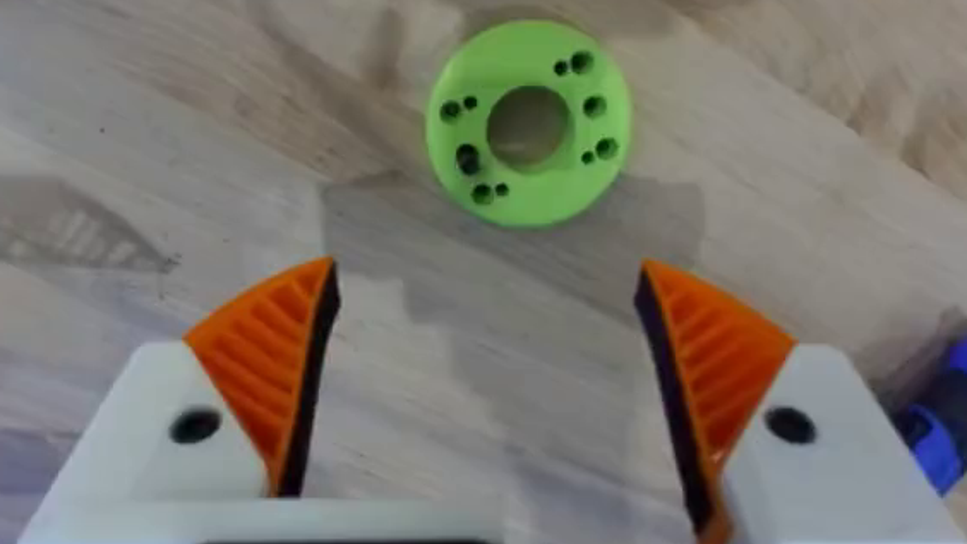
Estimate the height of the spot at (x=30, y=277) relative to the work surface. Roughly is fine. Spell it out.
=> zero millimetres
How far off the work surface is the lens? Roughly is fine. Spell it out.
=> two hundred ninety millimetres
